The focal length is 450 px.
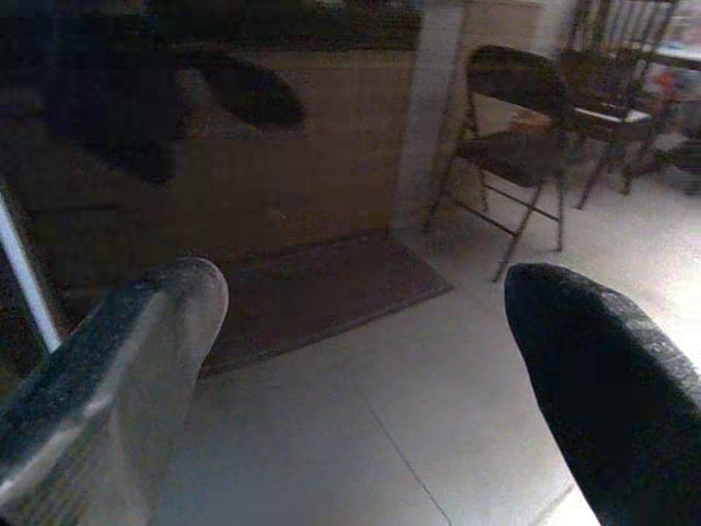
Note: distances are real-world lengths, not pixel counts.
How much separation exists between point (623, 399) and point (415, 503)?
0.935m

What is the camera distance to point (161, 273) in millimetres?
79

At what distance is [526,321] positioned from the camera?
92 mm

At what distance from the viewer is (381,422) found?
88.2 cm

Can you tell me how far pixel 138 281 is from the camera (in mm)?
74

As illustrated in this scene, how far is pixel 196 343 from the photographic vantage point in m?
0.082

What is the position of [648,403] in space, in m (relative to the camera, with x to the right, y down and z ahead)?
(0.042, 0.020, 0.062)

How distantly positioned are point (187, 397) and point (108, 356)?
0.023 m

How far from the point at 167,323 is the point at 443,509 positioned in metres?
0.957

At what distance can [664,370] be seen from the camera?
0.061 meters

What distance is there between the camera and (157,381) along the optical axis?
66 millimetres

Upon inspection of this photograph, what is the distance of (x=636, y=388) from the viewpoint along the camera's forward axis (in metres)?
0.063

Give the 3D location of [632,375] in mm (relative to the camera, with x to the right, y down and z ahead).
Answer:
(41, 17, 64)

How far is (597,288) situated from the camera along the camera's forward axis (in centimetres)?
7.7

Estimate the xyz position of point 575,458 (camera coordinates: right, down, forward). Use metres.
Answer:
(0.039, 0.035, 0.077)

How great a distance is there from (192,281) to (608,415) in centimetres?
7.4

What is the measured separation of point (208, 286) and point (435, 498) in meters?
0.938
